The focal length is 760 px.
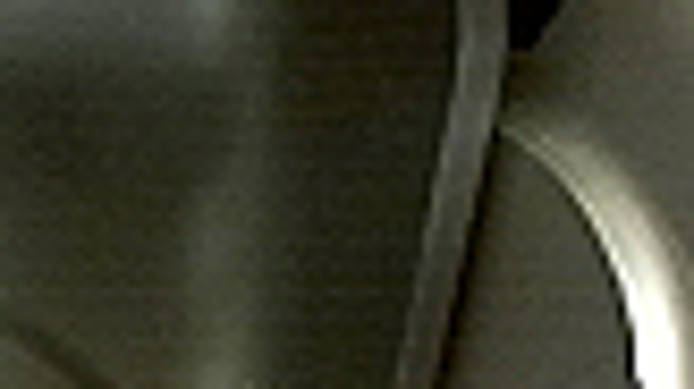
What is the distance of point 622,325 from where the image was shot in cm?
12.8

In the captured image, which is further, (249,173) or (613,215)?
(249,173)

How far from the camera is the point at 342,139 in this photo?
0.154 m

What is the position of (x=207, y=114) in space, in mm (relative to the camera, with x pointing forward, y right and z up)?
(158, -29, 17)

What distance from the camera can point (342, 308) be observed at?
0.159 m

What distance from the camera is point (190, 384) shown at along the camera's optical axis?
0.171 meters

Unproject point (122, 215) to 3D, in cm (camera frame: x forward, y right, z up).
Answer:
(15.5, -4.7, -0.4)

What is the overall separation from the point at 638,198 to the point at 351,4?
6.3 centimetres

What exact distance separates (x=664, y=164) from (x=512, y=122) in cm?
2.8

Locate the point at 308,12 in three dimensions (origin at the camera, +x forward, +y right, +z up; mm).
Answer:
(154, -8, 36)

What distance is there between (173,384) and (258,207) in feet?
0.151

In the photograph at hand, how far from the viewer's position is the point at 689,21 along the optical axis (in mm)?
128

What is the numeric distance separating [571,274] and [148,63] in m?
0.090

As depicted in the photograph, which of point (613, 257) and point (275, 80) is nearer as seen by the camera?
point (613, 257)

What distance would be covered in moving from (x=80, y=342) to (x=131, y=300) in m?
0.014

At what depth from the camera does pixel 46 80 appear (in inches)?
5.60

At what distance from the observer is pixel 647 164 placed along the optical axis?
13.3cm

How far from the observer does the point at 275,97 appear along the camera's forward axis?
159 mm

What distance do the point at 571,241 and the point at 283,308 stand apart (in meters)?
0.063

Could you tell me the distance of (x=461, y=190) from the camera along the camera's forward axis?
14.4 cm
